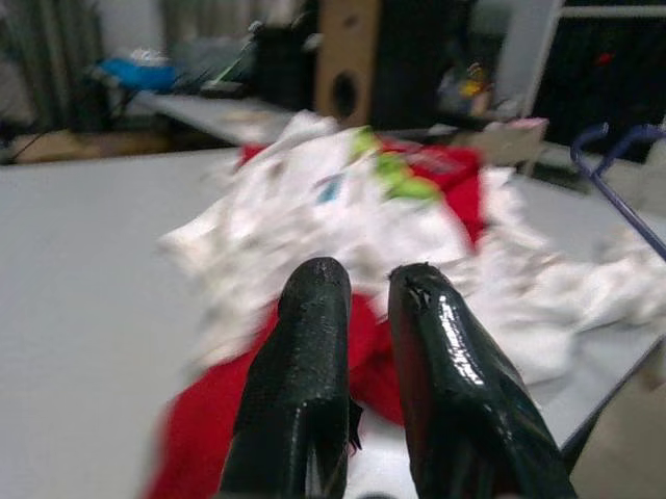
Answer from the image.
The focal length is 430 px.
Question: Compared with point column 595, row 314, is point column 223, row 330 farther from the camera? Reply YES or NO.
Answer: NO

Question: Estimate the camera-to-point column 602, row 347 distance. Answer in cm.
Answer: 34.2 centimeters

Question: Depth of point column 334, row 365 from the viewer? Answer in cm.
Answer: 6.3 centimeters

